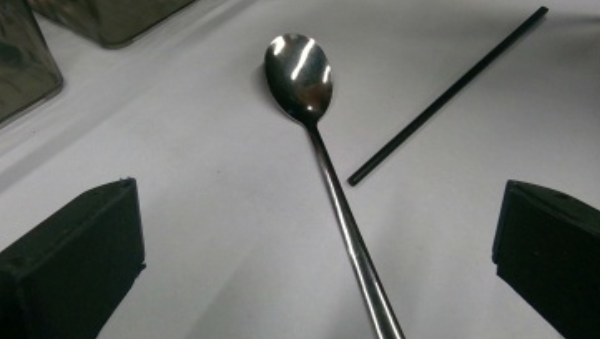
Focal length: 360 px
The surface at (270, 329) lies at roughly 121mm from the camera.
Relative to the camera, the steel spoon at (300, 68) sits at a depth of 186mm.
Comparing how far the surface at (386, 155) and the surface at (398, 44) are from the camera, the nearer is the surface at (386, 155).
